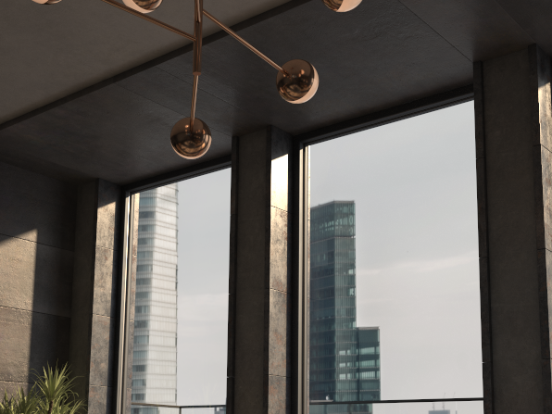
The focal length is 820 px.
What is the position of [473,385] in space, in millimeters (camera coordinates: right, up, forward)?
(1191, -1075, 4900)

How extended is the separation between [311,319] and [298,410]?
2.12ft

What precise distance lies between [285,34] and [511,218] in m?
1.65

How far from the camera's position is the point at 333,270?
18.8 feet

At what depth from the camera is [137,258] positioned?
23.1 feet

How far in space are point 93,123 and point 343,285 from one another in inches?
84.9

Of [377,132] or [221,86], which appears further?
[377,132]

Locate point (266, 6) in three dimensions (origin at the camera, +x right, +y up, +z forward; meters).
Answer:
(-0.06, 1.07, 4.60)

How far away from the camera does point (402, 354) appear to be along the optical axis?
525cm

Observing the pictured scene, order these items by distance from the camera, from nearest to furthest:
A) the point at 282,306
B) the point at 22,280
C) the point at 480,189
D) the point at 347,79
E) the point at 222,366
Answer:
1. the point at 480,189
2. the point at 347,79
3. the point at 282,306
4. the point at 222,366
5. the point at 22,280

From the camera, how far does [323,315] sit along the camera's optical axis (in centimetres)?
570

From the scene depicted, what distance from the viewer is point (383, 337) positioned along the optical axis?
211 inches

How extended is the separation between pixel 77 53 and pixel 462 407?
3.18 m

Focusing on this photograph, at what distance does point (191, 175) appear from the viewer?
6.86m

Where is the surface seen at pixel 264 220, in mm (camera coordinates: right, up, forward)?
(-84, -102, 5890)

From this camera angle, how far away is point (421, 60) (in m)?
5.10

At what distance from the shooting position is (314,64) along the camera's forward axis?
5.14m

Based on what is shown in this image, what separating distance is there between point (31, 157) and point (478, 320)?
150 inches

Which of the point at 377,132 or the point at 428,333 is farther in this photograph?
the point at 377,132

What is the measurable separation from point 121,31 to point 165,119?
1.16 meters

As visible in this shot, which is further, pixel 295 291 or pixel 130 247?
pixel 130 247

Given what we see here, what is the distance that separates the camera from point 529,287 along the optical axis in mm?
4572

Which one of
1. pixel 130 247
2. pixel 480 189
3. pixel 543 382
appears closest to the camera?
pixel 543 382
